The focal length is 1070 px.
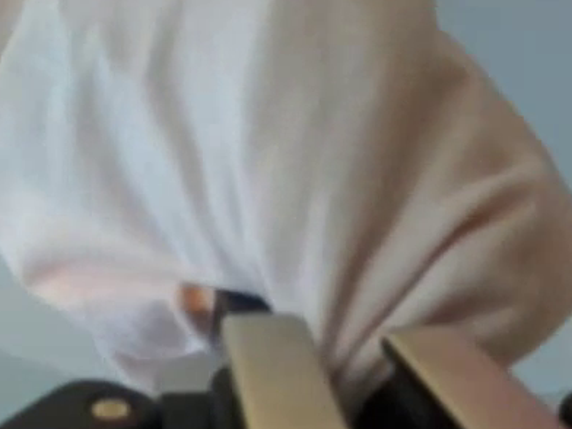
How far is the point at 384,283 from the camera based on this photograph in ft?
0.488

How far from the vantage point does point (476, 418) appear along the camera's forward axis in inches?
4.78

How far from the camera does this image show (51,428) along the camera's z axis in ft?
0.366

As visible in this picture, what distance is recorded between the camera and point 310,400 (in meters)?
0.122

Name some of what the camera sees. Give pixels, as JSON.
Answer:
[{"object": "bunched cloth", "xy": [167, 8]}]
